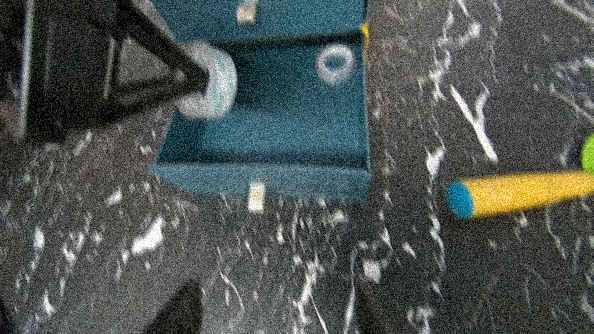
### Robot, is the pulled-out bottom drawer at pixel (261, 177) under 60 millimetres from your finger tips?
no

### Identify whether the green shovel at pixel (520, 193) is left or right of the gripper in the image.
right

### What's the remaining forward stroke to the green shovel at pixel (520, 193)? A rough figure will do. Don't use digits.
eighty-eight millimetres

